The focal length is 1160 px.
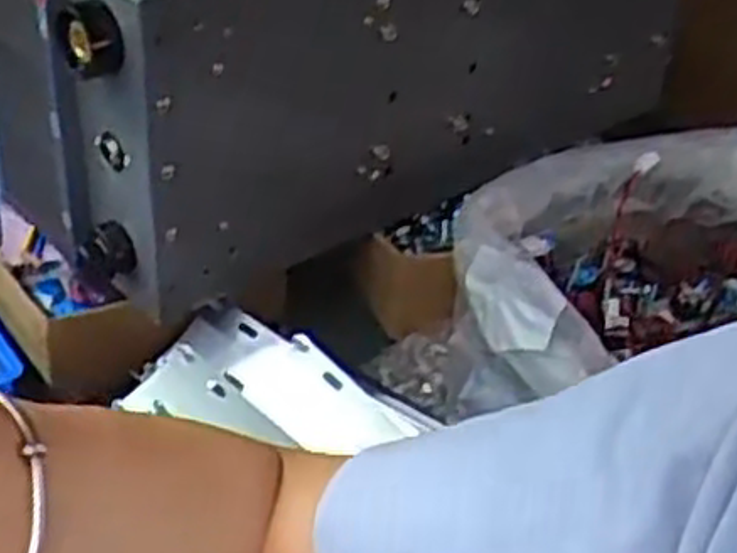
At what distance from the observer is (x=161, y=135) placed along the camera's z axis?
58.8 cm

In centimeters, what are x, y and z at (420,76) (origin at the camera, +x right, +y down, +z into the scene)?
(3.2, -12.1, 69.7)

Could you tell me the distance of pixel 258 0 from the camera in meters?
0.577

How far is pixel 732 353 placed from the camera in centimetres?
29.2

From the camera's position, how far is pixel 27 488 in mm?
293

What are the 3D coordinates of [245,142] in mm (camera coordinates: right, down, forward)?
(-69, -75, 639)

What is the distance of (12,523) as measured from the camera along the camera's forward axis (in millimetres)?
294

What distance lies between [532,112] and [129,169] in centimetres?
30.2

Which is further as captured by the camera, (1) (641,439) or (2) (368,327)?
(2) (368,327)

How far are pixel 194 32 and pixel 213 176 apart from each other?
9.2 cm

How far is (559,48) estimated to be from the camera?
770 mm

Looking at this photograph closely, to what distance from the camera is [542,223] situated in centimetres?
73.1

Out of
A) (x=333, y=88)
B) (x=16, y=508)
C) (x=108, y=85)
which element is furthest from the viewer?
(x=333, y=88)

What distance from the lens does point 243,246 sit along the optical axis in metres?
0.668

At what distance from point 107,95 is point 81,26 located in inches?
1.65

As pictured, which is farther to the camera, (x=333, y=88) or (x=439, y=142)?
(x=439, y=142)

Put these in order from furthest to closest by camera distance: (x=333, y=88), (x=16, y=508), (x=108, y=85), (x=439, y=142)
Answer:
(x=439, y=142), (x=333, y=88), (x=108, y=85), (x=16, y=508)

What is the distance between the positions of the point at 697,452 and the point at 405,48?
1.442 ft

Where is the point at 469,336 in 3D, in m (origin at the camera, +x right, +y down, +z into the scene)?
(0.058, 0.034, 0.671)

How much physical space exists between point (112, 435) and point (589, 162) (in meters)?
0.480

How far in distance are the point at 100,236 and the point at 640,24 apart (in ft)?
1.333

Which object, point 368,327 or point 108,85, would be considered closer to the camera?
point 108,85

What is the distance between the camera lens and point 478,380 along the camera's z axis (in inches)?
25.18
